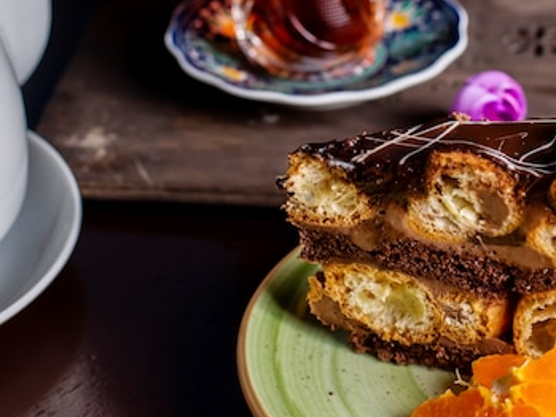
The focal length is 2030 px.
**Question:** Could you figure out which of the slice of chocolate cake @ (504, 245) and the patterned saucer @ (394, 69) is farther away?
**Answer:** the patterned saucer

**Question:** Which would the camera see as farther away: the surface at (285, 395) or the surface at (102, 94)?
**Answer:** the surface at (102, 94)

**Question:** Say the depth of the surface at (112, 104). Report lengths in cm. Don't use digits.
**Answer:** seventy-two centimetres

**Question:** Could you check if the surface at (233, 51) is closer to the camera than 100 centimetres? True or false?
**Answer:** true

